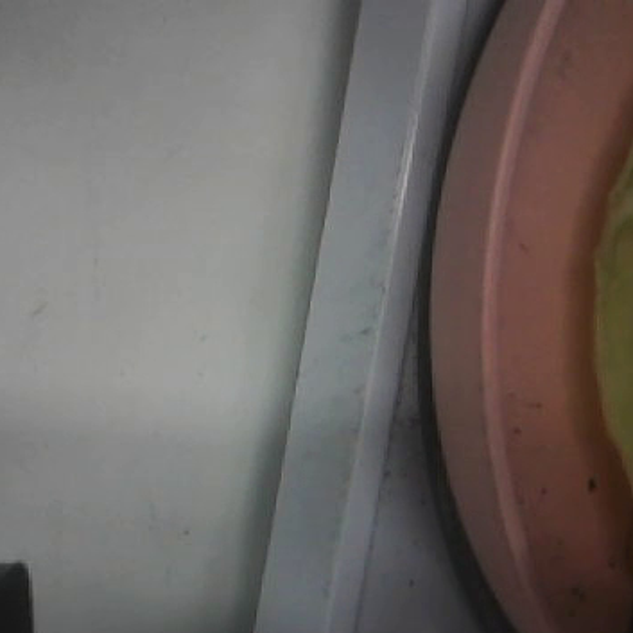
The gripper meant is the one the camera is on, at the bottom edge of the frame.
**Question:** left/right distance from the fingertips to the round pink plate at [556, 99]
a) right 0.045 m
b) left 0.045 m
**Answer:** a

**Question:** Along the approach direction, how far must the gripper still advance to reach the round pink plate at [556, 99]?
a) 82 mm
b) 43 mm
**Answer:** a

